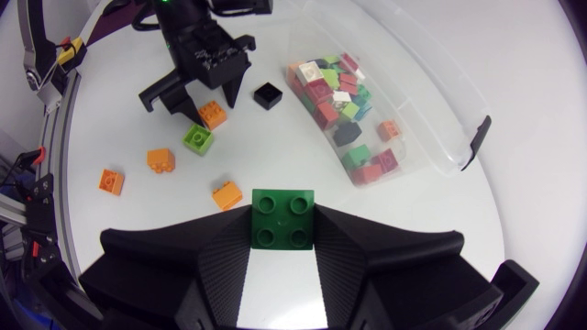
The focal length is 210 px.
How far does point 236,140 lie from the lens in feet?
0.960

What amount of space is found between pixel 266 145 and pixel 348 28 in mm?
256

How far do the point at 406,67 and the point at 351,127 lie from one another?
16.0 cm

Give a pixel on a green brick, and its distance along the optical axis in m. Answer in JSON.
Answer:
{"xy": [282, 218], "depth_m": 0.103}

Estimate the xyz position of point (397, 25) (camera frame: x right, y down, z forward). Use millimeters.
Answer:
(178, -206, 249)

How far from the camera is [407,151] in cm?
16.7

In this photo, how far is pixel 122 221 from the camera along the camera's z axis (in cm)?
21.7

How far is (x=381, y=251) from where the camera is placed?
0.042 m

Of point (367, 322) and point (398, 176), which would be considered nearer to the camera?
point (367, 322)

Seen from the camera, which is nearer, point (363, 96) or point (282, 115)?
point (363, 96)

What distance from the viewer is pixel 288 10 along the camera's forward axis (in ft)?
1.540

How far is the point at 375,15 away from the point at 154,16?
560 mm

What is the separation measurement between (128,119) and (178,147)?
120mm

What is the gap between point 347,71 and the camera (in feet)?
0.638

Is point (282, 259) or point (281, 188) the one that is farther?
point (281, 188)

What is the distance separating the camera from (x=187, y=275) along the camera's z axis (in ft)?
0.131

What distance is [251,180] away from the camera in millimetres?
274

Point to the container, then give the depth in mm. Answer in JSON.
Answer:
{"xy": [440, 124], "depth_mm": 253}

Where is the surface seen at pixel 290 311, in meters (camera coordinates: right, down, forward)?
(0.006, 0.199, 0.211)
